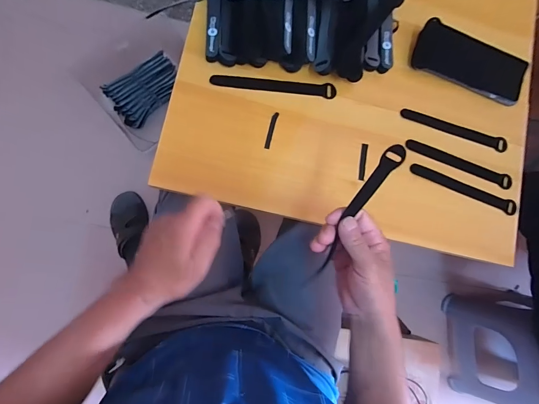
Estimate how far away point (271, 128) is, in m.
0.478
